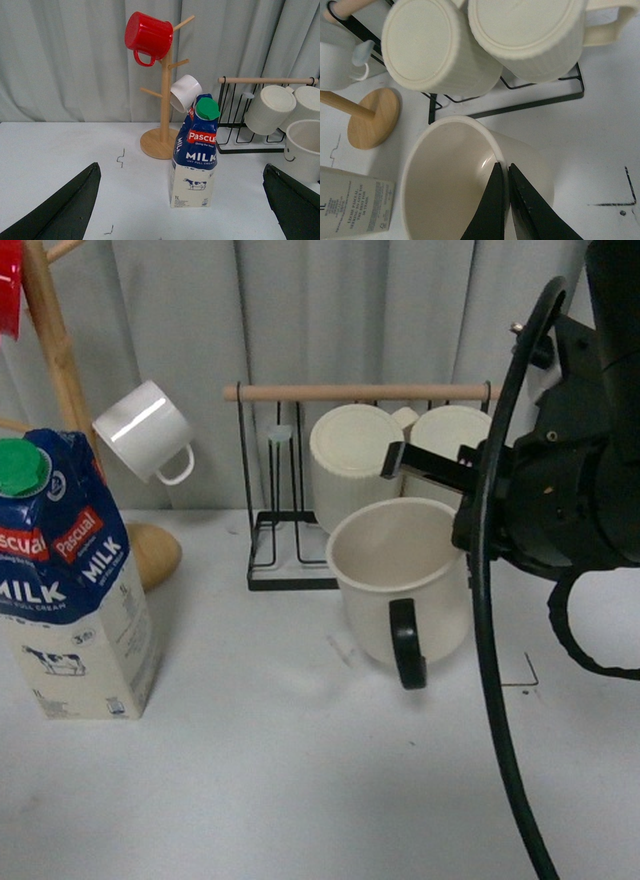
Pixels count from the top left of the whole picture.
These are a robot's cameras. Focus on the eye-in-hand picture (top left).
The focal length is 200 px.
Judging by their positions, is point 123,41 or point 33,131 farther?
point 33,131

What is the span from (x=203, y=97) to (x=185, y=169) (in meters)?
0.113

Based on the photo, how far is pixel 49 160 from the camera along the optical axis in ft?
1.568

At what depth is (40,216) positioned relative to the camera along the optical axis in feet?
0.212

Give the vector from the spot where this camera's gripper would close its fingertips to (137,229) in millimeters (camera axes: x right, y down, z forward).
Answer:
(-46, 157, 230)

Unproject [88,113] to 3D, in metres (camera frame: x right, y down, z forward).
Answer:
(-0.215, -0.030, 0.595)

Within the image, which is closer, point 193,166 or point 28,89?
point 193,166

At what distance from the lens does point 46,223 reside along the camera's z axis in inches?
2.43

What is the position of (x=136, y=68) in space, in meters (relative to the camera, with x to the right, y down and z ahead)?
(-0.059, -0.138, 0.504)

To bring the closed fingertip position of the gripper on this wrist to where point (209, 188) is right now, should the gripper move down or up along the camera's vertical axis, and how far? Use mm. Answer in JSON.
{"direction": "down", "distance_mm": 89}

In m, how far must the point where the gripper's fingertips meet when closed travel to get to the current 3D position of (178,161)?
0.209

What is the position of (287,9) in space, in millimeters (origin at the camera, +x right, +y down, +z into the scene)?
(287, -257, 445)

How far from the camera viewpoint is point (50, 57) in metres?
0.491

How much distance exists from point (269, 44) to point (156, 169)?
42.9cm

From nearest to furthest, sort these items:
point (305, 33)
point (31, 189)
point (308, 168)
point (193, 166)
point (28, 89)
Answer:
point (193, 166) < point (308, 168) < point (31, 189) < point (305, 33) < point (28, 89)

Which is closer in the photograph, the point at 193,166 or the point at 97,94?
the point at 193,166

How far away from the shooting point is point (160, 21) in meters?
0.363

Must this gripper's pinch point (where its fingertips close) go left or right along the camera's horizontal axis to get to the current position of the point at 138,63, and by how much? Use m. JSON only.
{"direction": "left", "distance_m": 0.050}

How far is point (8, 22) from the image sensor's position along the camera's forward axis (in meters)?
0.438

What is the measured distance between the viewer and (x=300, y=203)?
0.076 metres

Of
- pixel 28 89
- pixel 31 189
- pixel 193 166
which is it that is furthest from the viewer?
pixel 28 89

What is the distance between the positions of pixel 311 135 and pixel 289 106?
0.070 meters

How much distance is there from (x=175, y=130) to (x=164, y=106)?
127mm

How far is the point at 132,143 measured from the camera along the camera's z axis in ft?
1.769

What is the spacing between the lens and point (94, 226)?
335 mm

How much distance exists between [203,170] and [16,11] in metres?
0.500

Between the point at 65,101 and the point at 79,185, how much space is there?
55.4cm
